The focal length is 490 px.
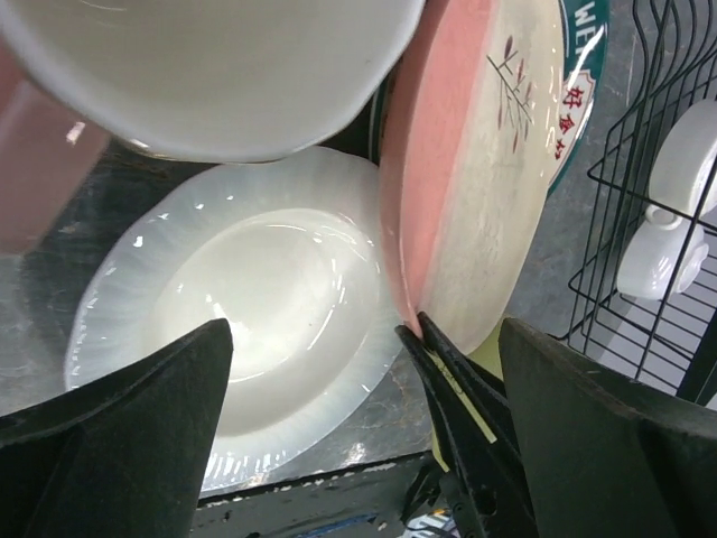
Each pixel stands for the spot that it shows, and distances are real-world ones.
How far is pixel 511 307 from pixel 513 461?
0.285m

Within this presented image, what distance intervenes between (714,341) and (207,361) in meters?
0.360

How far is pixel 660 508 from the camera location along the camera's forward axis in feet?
0.219

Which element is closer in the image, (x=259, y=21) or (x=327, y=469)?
(x=259, y=21)

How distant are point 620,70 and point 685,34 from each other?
0.101 metres

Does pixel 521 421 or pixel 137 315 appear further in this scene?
pixel 137 315

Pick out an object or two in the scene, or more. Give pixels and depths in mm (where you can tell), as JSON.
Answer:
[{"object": "white mug", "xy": [202, 56]}, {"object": "pink mug", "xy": [0, 168], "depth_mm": 82}]

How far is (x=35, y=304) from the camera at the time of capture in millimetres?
192

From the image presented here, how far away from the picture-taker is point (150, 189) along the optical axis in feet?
0.653

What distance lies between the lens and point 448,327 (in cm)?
27.8

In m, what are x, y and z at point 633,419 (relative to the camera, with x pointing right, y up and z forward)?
(0.043, -0.024, 0.075)

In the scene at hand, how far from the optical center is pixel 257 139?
0.315 ft

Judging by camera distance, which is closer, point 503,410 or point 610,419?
point 610,419

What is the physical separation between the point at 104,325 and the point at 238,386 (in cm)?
10.1

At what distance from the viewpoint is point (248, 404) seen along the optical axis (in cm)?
26.3

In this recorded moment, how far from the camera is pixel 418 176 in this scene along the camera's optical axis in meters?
0.213

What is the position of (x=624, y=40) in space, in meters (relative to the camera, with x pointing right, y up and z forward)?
(0.206, 0.176, 0.366)

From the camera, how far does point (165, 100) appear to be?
3.59 inches
